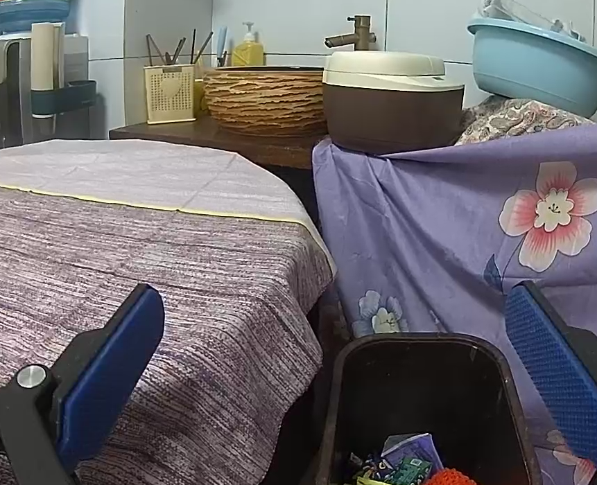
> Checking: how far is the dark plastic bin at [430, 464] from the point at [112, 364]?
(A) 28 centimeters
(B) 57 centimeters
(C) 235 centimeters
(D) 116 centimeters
(B)
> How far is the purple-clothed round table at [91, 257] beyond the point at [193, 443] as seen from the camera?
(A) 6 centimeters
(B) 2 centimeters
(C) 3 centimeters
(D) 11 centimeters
(D)
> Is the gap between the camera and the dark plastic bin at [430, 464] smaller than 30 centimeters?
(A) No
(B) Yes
(A)
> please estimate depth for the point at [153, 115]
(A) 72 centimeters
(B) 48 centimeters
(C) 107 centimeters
(C)
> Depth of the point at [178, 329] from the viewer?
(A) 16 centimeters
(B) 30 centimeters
(B)
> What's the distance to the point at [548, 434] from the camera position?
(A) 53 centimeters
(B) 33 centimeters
(A)
